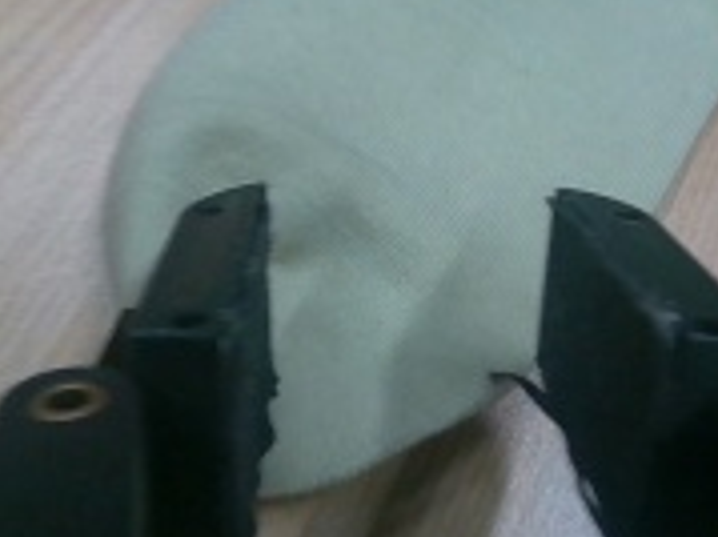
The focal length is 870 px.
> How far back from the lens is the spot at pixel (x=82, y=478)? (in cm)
Approximately 6.2 centimetres.
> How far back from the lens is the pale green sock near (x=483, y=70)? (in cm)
Approximately 14.2 centimetres.
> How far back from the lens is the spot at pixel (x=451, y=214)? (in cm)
Approximately 11.5 centimetres.
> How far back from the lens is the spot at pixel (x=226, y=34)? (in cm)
Approximately 13.7 centimetres.
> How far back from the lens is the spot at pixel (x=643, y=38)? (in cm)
Approximately 15.2 centimetres.
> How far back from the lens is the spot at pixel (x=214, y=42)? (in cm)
Approximately 13.6 centimetres.
